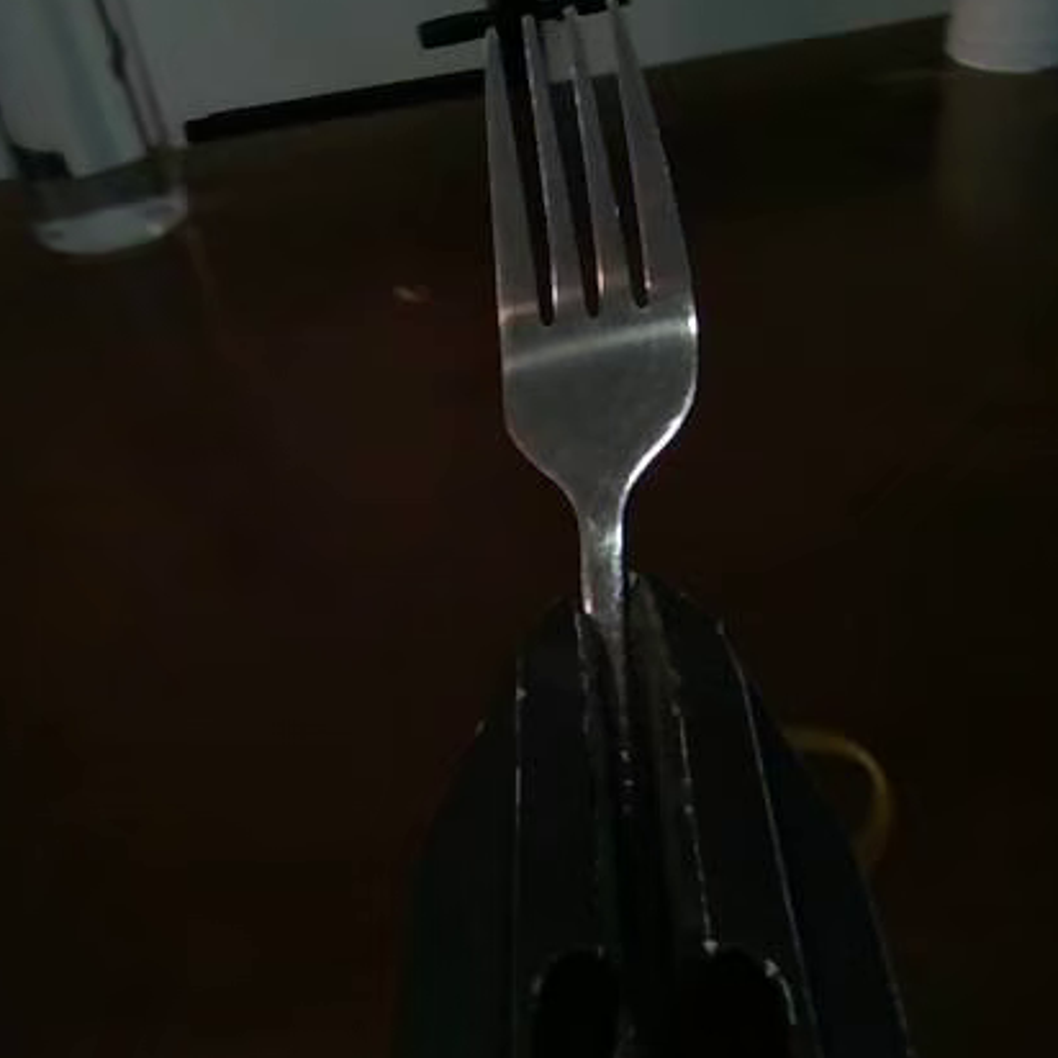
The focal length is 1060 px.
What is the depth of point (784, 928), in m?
0.069
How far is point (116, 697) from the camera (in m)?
0.243
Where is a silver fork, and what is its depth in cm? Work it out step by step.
Location: (599, 386)
Edges: (501, 354), (698, 341)
Apparent span = √((698 - 501)² + (354 - 341)²) = 197 px
Actual span ≈ 2.3 cm
Depth = focal length · actual span / apparent span = 1060 · 2.3 / 197 = 12.4 cm
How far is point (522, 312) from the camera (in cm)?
12.5
